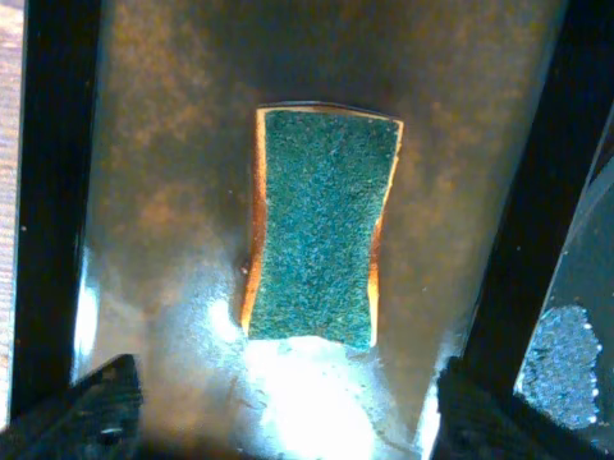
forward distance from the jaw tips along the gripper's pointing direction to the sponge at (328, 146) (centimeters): 7.1
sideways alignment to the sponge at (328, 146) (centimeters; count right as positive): +1.4
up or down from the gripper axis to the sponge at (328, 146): up
